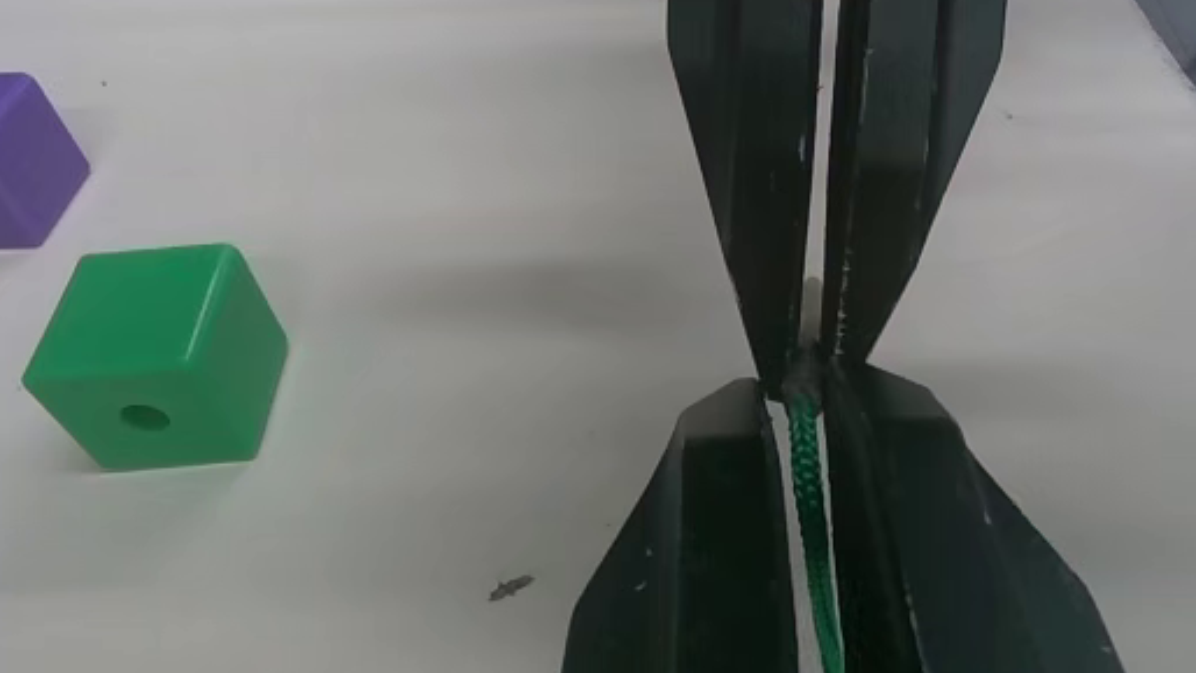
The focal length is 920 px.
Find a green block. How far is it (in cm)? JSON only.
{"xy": [159, 359], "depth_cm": 14.8}
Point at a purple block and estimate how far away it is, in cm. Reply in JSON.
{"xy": [29, 168], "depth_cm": 20.4}
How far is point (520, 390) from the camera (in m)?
0.175
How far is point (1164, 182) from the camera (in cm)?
21.5
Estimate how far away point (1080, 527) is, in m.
0.152
